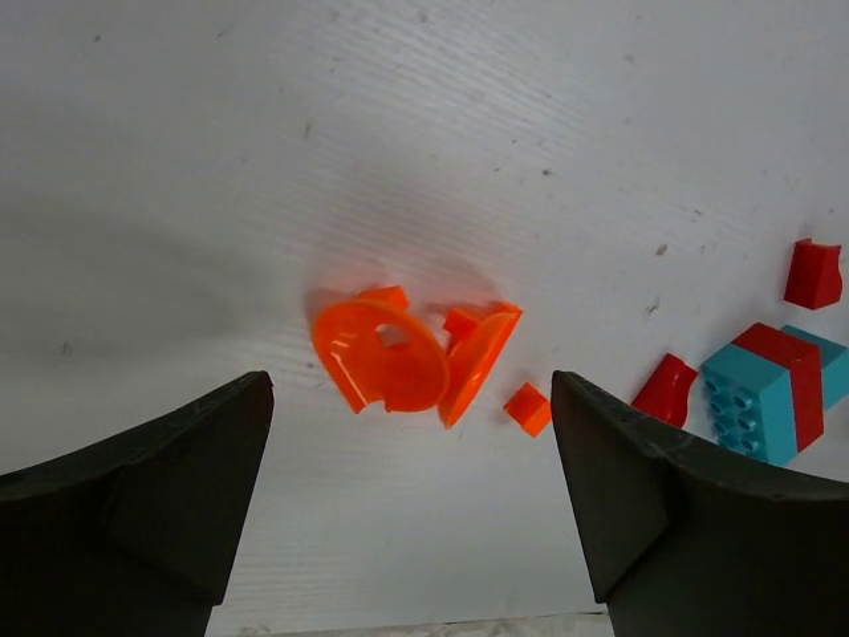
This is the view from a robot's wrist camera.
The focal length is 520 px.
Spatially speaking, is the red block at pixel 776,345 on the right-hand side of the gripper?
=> Yes.
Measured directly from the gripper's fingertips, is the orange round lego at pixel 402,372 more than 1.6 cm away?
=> Yes.
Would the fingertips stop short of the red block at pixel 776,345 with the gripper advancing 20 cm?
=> No.
